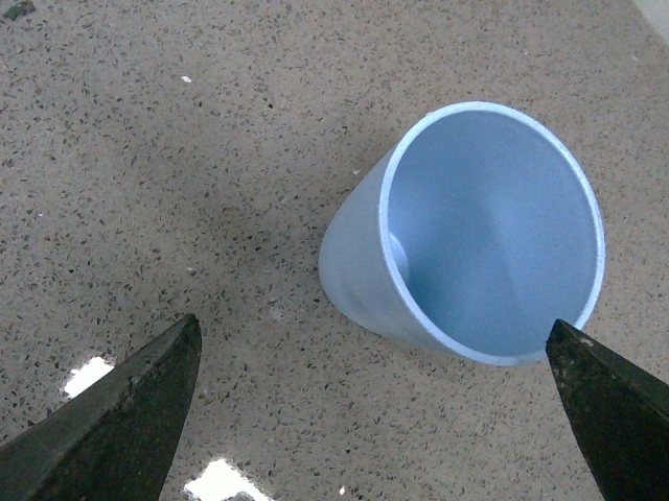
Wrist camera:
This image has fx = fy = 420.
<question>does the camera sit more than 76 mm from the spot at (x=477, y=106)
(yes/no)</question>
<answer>Yes.</answer>
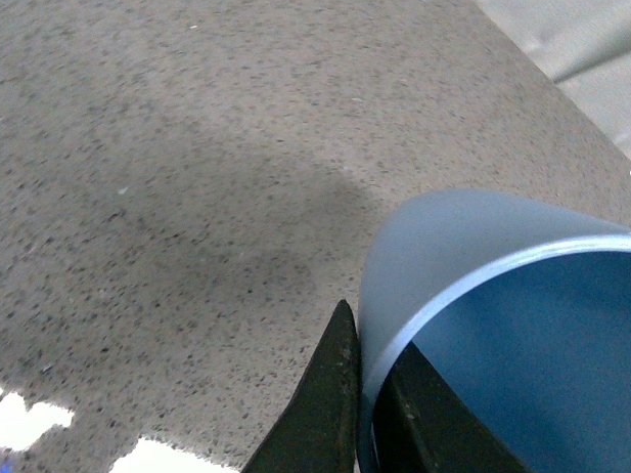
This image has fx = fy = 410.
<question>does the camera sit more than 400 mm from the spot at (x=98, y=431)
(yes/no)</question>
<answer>No.</answer>
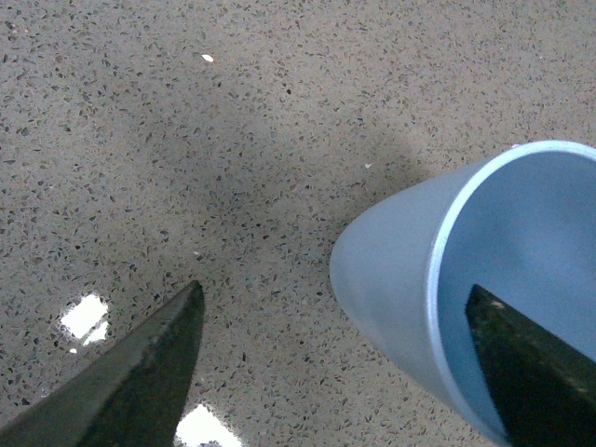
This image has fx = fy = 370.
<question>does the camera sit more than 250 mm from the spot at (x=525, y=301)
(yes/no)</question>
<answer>No.</answer>
